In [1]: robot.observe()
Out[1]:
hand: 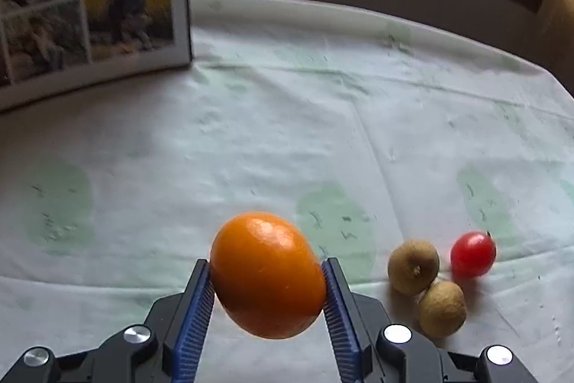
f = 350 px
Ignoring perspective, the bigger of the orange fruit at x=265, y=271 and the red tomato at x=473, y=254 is the orange fruit.
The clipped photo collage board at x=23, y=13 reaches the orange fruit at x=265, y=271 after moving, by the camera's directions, 173 mm right, 145 mm down and 82 mm back.
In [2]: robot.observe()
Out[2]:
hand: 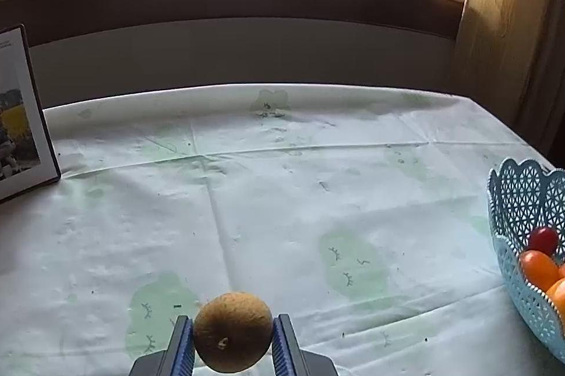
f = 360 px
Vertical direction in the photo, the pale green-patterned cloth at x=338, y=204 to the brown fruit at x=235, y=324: down.
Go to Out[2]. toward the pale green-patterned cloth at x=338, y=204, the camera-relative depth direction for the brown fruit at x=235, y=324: farther
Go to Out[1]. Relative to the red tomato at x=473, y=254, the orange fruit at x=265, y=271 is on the left in the image.
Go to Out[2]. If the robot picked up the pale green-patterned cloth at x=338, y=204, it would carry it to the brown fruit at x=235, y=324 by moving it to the left in the frame.
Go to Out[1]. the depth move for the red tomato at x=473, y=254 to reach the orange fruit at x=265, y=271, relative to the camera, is closer
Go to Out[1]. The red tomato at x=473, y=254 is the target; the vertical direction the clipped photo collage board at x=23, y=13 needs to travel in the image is down.
